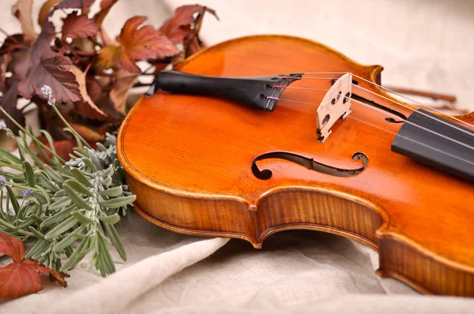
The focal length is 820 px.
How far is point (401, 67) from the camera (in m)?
0.68
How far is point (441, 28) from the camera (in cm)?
68.7
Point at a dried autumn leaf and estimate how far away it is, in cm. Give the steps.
Position in the image: (136, 46)
Endpoints: (98, 58), (167, 38)
Apparent span = √((167 - 98)² + (58 - 38)²) = 72 px
True span ≈ 4.7 cm
Distance from the camera = focal length × true span / apparent span = 820 × 4.7 / 72 = 53.5 cm
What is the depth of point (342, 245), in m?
0.48
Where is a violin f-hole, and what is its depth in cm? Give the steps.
Position in the image: (307, 165)
Endpoints: (252, 163), (366, 166)
Apparent span = √((366 - 252)² + (166 - 163)²) = 114 px
True span ≈ 6.2 cm
Distance from the camera = focal length × true span / apparent span = 820 × 6.2 / 114 = 44.6 cm
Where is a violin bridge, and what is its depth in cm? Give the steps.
Position in the image: (334, 106)
Endpoints: (317, 140), (350, 73)
Apparent span = √((350 - 317)² + (140 - 73)²) = 75 px
True span ≈ 4.1 cm
Distance from the camera = focal length × true span / apparent span = 820 × 4.1 / 75 = 44.8 cm
